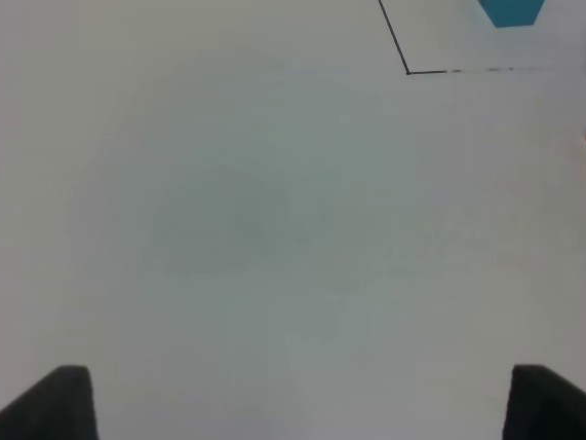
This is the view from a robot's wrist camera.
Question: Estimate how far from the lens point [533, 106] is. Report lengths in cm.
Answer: Approximately 52.4 centimeters

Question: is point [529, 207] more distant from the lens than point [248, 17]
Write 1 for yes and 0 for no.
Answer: 0

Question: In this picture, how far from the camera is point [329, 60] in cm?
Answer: Approximately 54.4 centimeters

